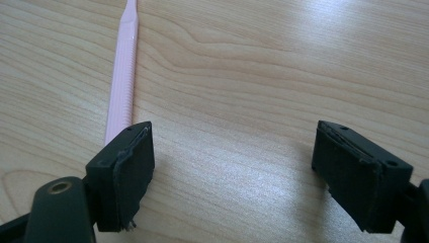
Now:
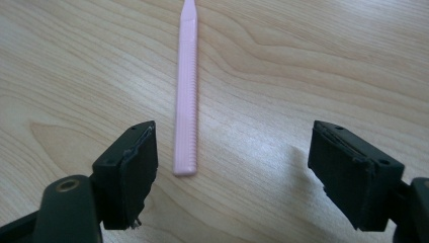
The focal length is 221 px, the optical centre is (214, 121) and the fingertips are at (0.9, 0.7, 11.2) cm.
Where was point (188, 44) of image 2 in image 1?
[125, 42]
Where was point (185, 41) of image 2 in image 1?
[123, 40]
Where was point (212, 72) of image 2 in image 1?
[152, 69]
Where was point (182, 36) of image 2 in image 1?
[120, 36]
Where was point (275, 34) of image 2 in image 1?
[215, 34]
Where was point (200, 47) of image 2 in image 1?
[140, 47]
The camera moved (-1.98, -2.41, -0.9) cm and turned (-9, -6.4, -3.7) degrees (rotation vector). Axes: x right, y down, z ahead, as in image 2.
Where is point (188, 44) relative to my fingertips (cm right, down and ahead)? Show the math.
Match in image 1: (125, 42)
Lens distortion: small
Without the rotation = (125, 42) rotated by (9, 6.4, 3.7) degrees = (154, -1)
Disparity in y = -1 - 44 = -45 px
Pixels from centre = -1 - 121 = -122 px
Depth = (focal length * move down - pixels from centre * move ahead) / disparity = (221 * (-2.41) - (-122) * (-0.9)) / (-45) = (-532.61 - 109.8) / (-45) = -642.41 / (-45) = 14.3 cm
Right of the camera = (x - centre x) * depth / focal length = (188 - 214) * 14.3 / 221 = -1.7 cm
Down from the camera = (y - centre y) * depth / focal length = (44 - 121) * 14.3 / 221 = -5.0 cm
From the fingertips = (right, down, depth) - fingertips = (-1.7, -5.0, 14.3) - (0.9, 0.7, 11.2) = (-2.6, -5.7, 3.1) cm
Would closing now pinch that exact spot? no
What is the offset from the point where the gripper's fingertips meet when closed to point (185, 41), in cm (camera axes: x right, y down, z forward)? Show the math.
Match in image 1: (123, 40)
Lens distortion: small
Without the rotation = (123, 40) rotated by (9, 6.4, 3.7) degrees = (152, -3)
Disparity in y = -3 - 41 = -44 px
Pixels from centre = -3 - 121 = -124 px
Depth = (focal length * move down - pixels from centre * move ahead) / disparity = (221 * (-2.41) - (-124) * (-0.9)) / (-44) = (-532.61 - 111.6) / (-44) = -644.21 / (-44) = 14.6 cm
Right of the camera = (x - centre x) * depth / focal length = (185 - 214) * 14.6 / 221 = -1.9 cm
Down from the camera = (y - centre y) * depth / focal length = (41 - 121) * 14.6 / 221 = -5.3 cm
From the fingertips = (right, down, depth) - fingertips = (-1.9, -5.3, 14.6) - (0.9, 0.7, 11.2) = (-2.8, -6.0, 3.4) cm
Would closing now pinch that exact spot? no
